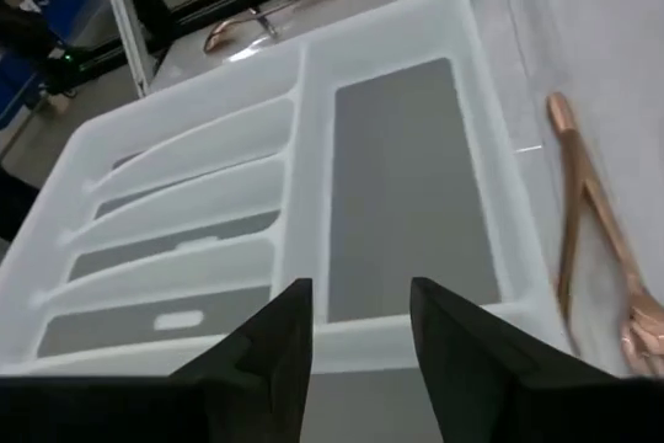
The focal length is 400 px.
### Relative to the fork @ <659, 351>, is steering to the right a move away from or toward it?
toward

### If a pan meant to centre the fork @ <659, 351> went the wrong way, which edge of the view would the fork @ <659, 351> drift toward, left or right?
right

